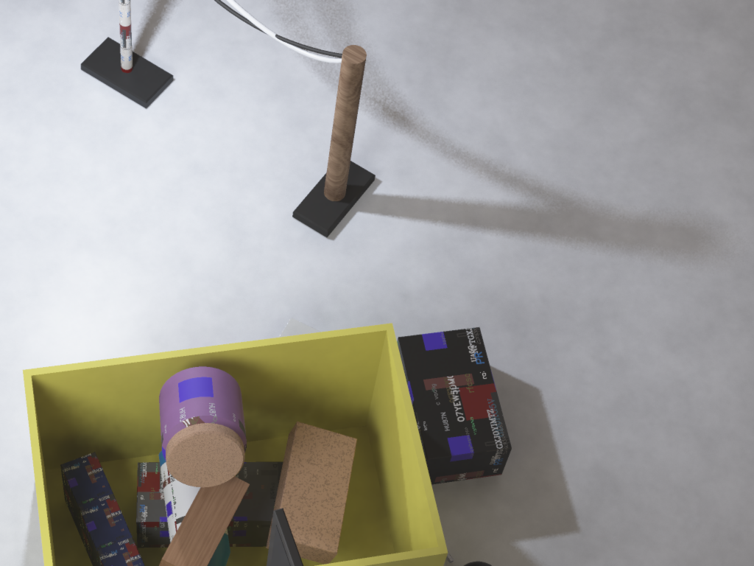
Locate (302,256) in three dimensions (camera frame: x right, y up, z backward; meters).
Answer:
(-0.090, 0.032, -2.050)

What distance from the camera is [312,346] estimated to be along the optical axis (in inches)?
68.78

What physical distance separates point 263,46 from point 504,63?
1.056 ft

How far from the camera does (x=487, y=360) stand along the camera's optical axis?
1.92 metres

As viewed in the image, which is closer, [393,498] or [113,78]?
[393,498]

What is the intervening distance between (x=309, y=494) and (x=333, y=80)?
0.66 meters

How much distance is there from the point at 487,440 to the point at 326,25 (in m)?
0.67

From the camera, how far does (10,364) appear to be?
1.93m

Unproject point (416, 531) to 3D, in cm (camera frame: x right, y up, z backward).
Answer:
(4.0, -25.4, -172.4)

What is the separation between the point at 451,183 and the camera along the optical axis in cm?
213.2

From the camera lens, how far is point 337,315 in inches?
79.19

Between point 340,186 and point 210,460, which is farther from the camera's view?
point 340,186

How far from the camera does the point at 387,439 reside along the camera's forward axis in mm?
1816

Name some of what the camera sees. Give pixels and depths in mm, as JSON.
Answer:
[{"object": "jar", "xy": [202, 427], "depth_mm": 1630}]

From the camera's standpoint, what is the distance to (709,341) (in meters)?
2.05

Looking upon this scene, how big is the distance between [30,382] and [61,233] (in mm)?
391

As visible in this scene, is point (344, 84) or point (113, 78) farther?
point (113, 78)

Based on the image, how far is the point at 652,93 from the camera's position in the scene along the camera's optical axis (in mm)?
2244
